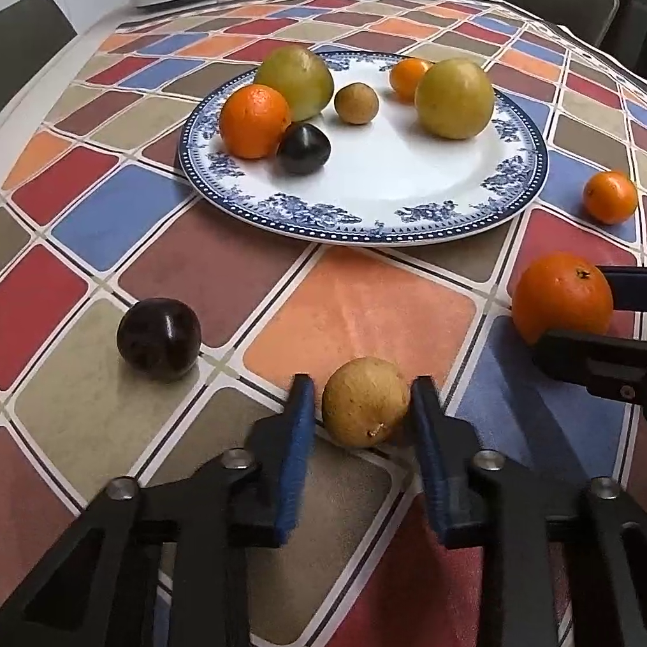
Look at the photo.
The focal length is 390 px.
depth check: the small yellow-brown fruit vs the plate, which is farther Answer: The plate
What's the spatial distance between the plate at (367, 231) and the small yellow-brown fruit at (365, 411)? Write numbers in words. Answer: Eight centimetres
